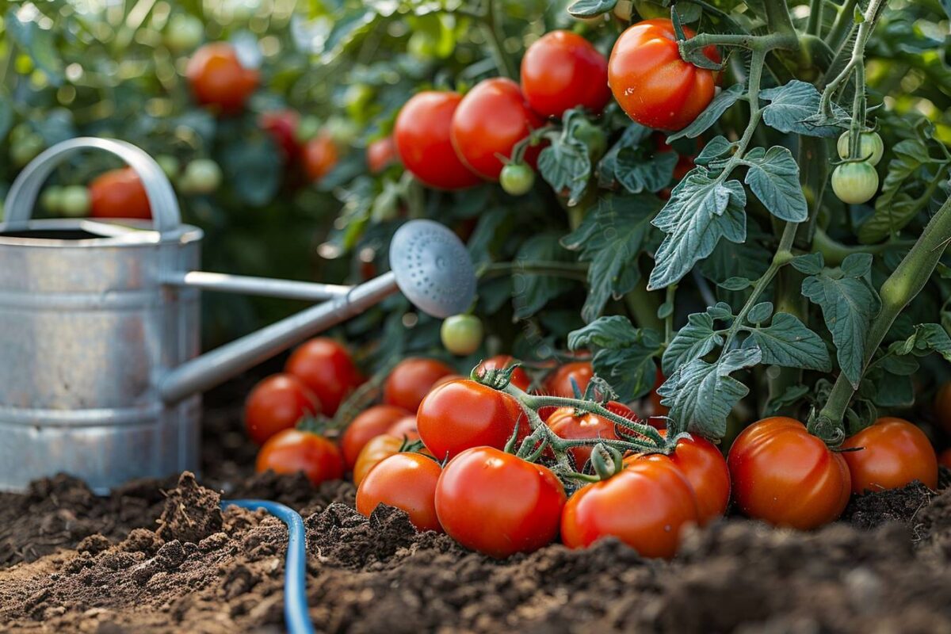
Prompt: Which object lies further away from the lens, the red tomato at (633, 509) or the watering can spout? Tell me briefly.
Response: Looks like the watering can spout.

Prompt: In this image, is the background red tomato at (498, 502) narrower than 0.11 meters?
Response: Yes

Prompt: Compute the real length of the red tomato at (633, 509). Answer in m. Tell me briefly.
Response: 0.078 meters end to end.

